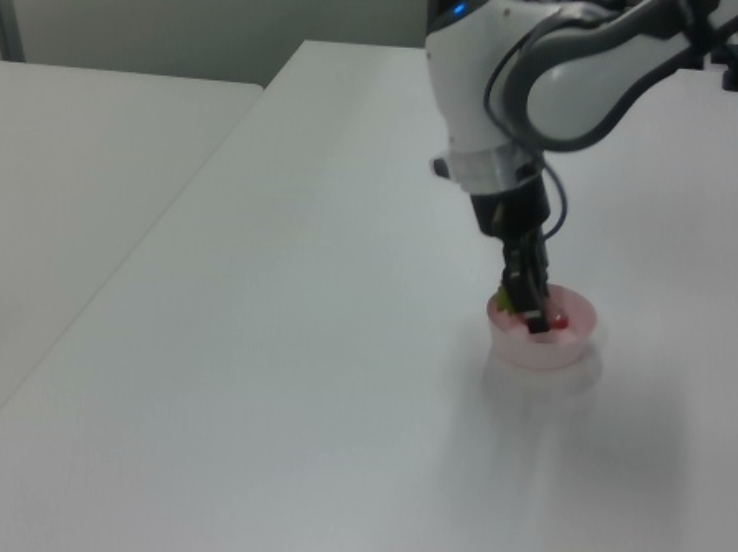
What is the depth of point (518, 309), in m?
1.047
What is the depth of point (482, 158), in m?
0.980
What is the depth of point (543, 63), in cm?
84.4
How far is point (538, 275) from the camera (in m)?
1.047
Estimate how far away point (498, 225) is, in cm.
102.0
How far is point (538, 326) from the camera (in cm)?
107.4
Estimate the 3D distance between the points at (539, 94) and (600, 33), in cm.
6.7
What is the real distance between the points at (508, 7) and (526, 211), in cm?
20.1
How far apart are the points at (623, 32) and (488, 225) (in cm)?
25.9
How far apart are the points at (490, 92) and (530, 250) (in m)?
0.183
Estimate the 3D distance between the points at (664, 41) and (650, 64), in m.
0.021
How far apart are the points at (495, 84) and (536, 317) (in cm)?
26.3
